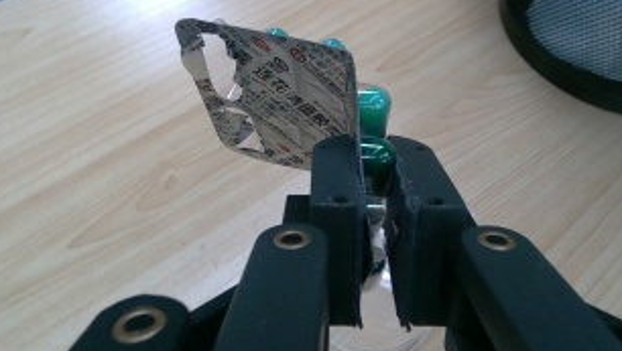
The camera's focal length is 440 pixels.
Prompt: Between the point at 200,5 and the point at 183,191, which is further from where the shot was taken?
Response: The point at 200,5.

Prompt: Can you see the foil pill strip? Answer yes or no.
Response: Yes.

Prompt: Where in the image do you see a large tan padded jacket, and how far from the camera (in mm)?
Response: Not found.

